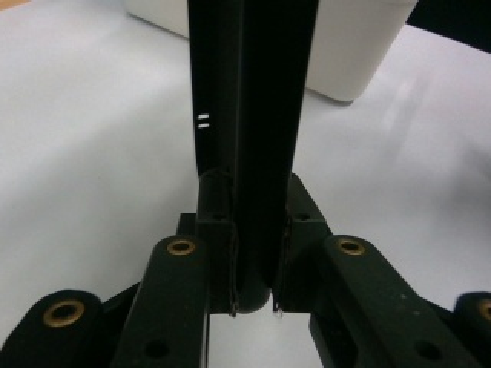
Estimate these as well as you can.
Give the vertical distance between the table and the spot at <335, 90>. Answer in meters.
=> It's 0.017 m up.
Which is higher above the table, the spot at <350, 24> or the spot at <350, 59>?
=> It's the spot at <350, 24>.
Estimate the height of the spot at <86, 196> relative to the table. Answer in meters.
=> Its height is 0.000 m.
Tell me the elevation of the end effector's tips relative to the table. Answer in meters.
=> The drop is 0.084 m.
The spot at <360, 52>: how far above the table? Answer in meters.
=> Its height is 0.054 m.
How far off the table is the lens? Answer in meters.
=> It's 0.174 m up.
